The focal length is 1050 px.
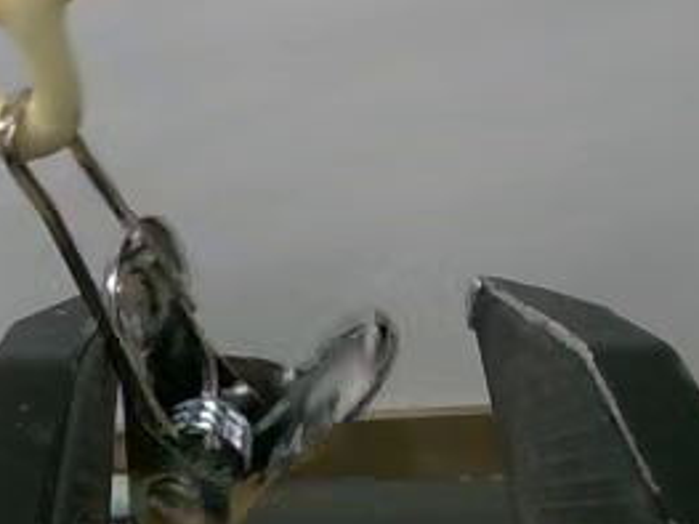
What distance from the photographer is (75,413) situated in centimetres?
7.8

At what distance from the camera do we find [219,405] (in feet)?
0.350

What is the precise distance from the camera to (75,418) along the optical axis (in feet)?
0.254

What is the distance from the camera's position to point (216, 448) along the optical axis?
10.6cm

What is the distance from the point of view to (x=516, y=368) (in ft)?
0.329

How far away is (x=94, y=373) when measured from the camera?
8.7 centimetres

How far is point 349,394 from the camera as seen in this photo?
11.0cm
